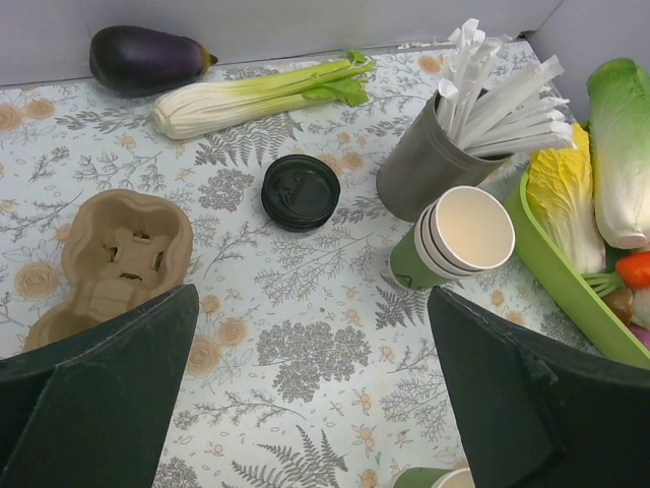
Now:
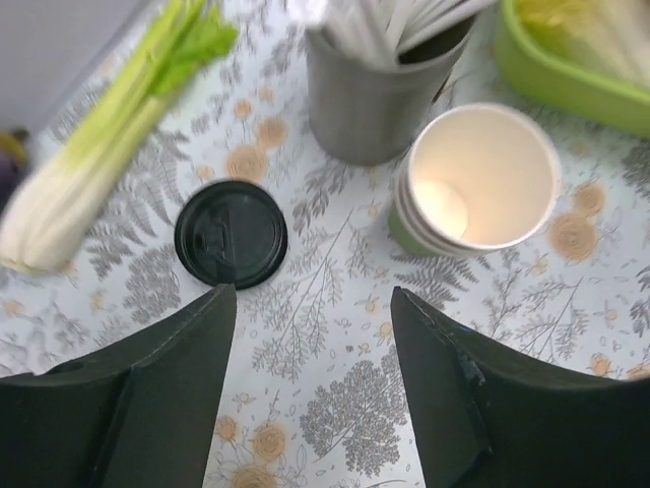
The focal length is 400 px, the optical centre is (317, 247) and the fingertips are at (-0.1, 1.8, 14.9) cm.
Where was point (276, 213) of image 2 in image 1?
[334, 198]
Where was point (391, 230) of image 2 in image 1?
[390, 258]
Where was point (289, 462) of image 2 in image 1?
[237, 354]
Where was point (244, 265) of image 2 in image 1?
[295, 212]
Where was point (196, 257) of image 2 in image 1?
[269, 188]
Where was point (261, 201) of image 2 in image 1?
[329, 187]
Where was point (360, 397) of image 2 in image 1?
[309, 344]
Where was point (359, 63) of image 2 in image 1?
[445, 136]
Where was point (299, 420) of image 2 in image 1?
[261, 331]
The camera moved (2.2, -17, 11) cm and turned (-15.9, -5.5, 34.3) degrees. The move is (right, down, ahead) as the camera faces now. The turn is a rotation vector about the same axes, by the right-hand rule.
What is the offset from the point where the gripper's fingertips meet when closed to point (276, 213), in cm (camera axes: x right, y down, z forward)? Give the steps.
Match in image 1: (334, 198)
Lens distortion: small
With the camera's turn undone = (334, 198) rotated by (15.9, 5.5, -34.3) degrees = (306, 72)
Disparity in y = 72 - 213 = -141 px
Pixels from centre = 72 - 247 = -175 px
Depth = (focal length * move down - pixels from centre * move ahead) / disparity = (400 * (-17) - (-175) * 11) / (-141) = (-6800 - (-1925)) / (-141) = -4875 / (-141) = 34.6 cm
Right of the camera = (x - centre x) * depth / focal length = (276 - 317) * 34.6 / 400 = -3.5 cm
Down from the camera = (y - centre y) * depth / focal length = (213 - 247) * 34.6 / 400 = -2.9 cm
From the fingertips = (right, down, depth) - fingertips = (-3.5, -2.9, 34.6) - (-0.1, 1.8, 14.9) = (-3.4, -4.7, 19.7) cm
Between the fingers? no
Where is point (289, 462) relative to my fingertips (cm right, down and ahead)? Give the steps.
Match in image 1: (237, 354)
Lens distortion: small
With the camera's turn undone = (237, 354) rotated by (15.9, 5.5, -34.3) degrees = (316, 260)
Disparity in y = 260 - 462 = -202 px
Pixels from centre = 260 - 247 = 13 px
Depth = (focal length * move down - pixels from centre * move ahead) / disparity = (400 * (-17) - 13 * 11) / (-202) = (-6800 - 143) / (-202) = -6943 / (-202) = 34.4 cm
Right of the camera = (x - centre x) * depth / focal length = (289 - 317) * 34.4 / 400 = -2.4 cm
Down from the camera = (y - centre y) * depth / focal length = (462 - 247) * 34.4 / 400 = 18.5 cm
From the fingertips = (right, down, depth) - fingertips = (-2.4, 18.5, 34.4) - (-0.1, 1.8, 14.9) = (-2.3, 16.7, 19.5) cm
Between the fingers? no
